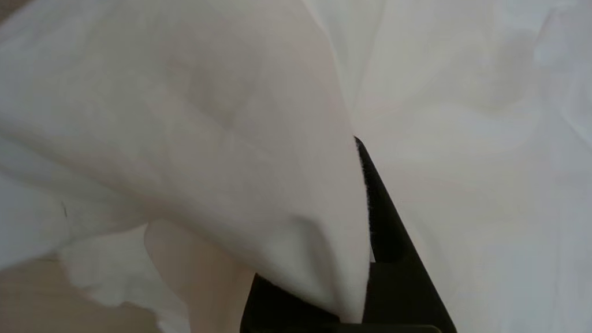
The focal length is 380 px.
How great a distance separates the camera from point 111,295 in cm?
26.5

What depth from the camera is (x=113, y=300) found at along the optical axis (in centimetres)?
26.4

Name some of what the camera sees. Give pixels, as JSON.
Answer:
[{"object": "duvet", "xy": [199, 122]}]

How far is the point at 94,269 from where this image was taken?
0.264 m

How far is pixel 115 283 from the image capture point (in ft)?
0.869

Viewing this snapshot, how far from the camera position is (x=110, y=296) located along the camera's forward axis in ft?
0.871
